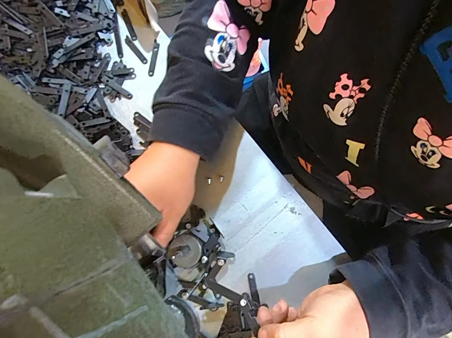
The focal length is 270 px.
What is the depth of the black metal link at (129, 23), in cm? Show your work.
Edges: (122, 10), (135, 40)
Physical span: about 4.9 cm
Apparent span = sqrt((135 - 122)^2 + (40 - 10)^2) = 33 px
Distance = focal length * physical span / apparent span = 270 * 4.9 / 33 = 40.1 cm
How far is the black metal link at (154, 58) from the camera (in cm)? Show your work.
Edges: (156, 40), (149, 76)
Physical span: about 5.4 cm
Apparent span = sqrt((156 - 149)^2 + (76 - 40)^2) = 37 px
Distance = focal length * physical span / apparent span = 270 * 5.4 / 37 = 39.4 cm
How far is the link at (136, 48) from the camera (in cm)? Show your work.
Edges: (125, 37), (146, 63)
Physical span: about 4.8 cm
Apparent span = sqrt((146 - 125)^2 + (63 - 37)^2) = 33 px
Distance = focal length * physical span / apparent span = 270 * 4.8 / 33 = 39.3 cm
